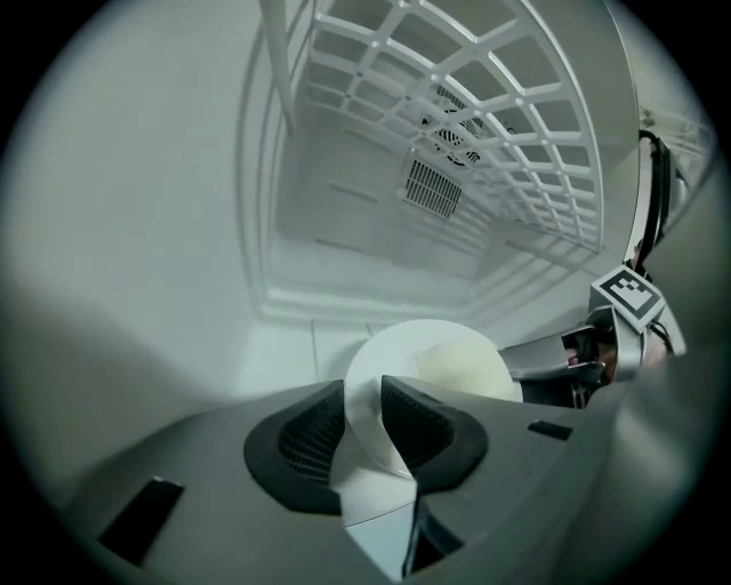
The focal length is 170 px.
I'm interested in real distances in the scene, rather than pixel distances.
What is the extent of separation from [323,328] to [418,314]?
149 mm

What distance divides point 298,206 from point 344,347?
148mm

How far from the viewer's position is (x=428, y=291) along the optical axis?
27.1 cm

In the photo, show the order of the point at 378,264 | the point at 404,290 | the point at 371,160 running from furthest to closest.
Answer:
the point at 404,290
the point at 378,264
the point at 371,160

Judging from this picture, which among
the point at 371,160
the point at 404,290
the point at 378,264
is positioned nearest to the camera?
the point at 371,160

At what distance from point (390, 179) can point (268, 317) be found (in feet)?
0.630

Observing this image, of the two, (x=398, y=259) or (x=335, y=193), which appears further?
(x=398, y=259)

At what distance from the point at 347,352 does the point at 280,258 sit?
0.121m

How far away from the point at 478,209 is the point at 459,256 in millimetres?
81

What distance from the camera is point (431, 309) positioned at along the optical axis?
0.278 m

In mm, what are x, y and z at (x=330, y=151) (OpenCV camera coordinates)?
(-35, -142, 143)

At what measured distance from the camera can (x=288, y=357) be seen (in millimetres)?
122

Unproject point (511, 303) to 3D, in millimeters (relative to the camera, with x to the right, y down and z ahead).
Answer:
(246, 18, 242)

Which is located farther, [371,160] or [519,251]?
[519,251]

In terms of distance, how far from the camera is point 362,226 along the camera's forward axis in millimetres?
192

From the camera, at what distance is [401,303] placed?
0.254 m

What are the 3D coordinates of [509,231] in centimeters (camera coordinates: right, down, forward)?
(25.1, -10.7, 24.1)

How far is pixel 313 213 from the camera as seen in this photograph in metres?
0.167

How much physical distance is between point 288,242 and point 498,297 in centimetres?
33.7

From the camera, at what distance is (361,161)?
15.7cm

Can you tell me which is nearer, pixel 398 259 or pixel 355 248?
pixel 355 248

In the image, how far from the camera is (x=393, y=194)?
0.185m

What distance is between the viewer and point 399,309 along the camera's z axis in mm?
246
